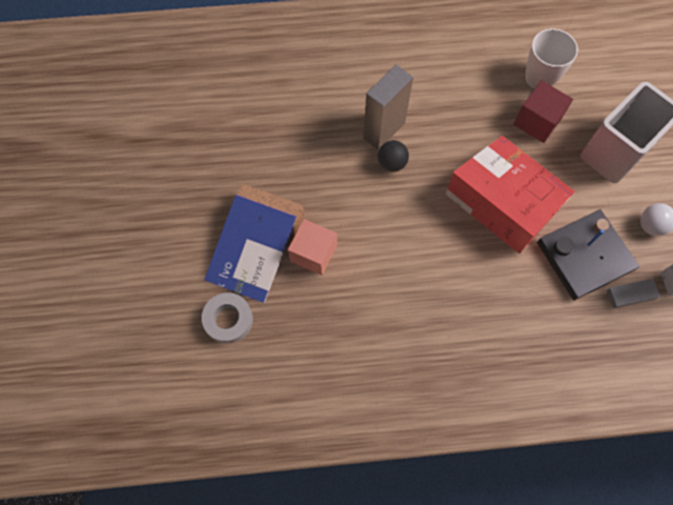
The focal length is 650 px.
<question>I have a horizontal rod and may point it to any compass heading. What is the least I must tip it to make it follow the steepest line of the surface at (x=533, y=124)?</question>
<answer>90°</answer>
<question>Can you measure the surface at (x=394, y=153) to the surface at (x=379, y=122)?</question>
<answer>5 cm</answer>
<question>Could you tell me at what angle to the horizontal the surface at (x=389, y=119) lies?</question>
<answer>90°</answer>
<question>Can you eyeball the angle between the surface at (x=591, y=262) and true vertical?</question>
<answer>90°</answer>
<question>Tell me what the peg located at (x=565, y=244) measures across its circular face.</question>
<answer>2 cm</answer>
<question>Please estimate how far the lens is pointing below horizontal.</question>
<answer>70°</answer>
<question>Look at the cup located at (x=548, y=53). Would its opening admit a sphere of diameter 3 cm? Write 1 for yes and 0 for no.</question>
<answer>1</answer>
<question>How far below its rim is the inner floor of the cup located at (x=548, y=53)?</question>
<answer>6 cm</answer>
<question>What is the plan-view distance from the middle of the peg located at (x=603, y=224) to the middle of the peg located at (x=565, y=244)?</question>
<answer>6 cm</answer>
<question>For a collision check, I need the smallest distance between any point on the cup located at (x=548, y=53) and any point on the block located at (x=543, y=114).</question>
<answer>1 cm</answer>
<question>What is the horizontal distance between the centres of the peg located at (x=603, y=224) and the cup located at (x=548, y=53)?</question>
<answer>25 cm</answer>
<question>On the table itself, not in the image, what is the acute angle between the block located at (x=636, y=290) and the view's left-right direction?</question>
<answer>12°</answer>
